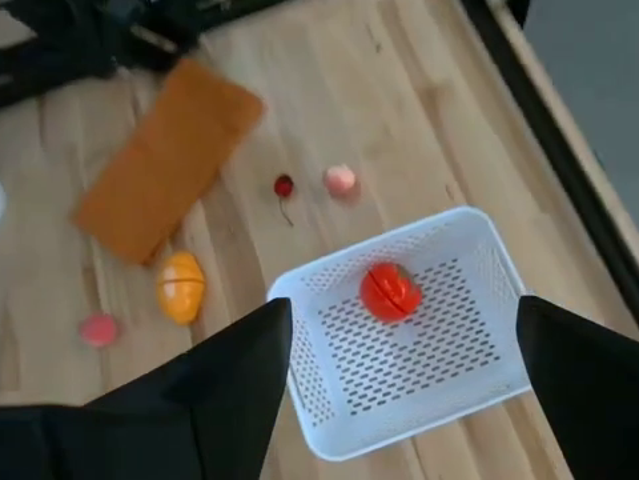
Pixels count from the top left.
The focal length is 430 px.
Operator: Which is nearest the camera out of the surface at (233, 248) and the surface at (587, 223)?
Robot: surface at (587, 223)
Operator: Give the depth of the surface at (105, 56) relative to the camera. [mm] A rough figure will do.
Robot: 557
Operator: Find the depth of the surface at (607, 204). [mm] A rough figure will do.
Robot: 396
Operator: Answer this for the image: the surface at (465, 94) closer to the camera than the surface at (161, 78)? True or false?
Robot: True.
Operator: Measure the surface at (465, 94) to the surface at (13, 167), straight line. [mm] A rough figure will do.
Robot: 545
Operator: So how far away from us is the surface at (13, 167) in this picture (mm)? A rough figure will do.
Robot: 567
